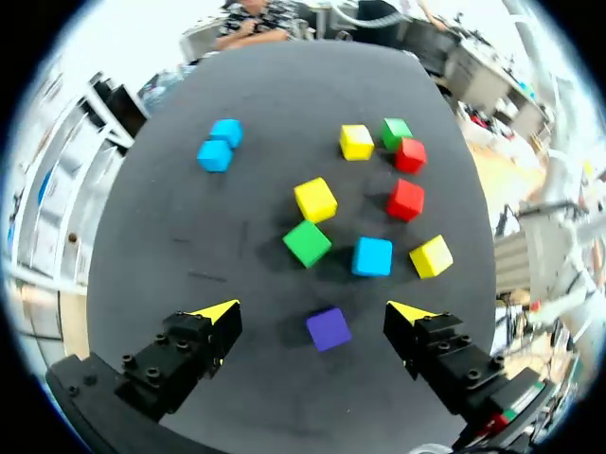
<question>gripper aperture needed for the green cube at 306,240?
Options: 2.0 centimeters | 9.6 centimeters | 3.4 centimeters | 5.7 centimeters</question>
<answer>3.4 centimeters</answer>
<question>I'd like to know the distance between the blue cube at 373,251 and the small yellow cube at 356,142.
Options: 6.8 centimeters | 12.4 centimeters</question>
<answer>12.4 centimeters</answer>
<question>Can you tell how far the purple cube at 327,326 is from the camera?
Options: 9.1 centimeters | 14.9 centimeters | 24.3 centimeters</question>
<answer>14.9 centimeters</answer>
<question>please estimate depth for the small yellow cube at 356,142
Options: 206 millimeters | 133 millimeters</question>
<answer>206 millimeters</answer>
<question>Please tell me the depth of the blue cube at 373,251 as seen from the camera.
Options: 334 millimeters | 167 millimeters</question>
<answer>167 millimeters</answer>
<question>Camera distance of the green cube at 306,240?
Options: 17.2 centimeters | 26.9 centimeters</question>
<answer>17.2 centimeters</answer>
